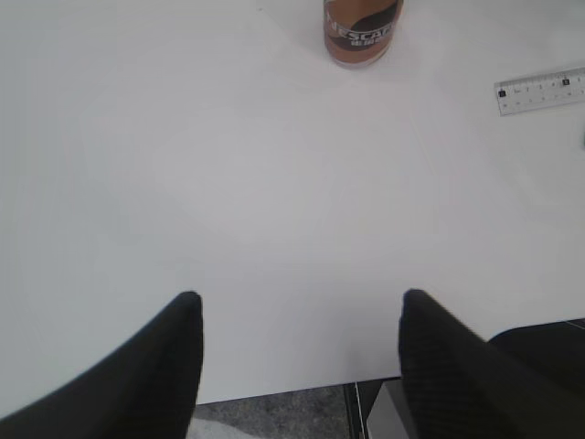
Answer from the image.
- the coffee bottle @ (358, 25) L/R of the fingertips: right
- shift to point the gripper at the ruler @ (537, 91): right 19.9 centimeters and up 2.5 centimeters
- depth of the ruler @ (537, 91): 37.8 centimeters
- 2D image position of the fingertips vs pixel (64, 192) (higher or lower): lower
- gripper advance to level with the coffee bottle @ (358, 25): 24.0 centimeters
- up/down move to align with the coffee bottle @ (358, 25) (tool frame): up 7.7 centimeters
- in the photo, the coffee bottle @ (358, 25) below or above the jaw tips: above
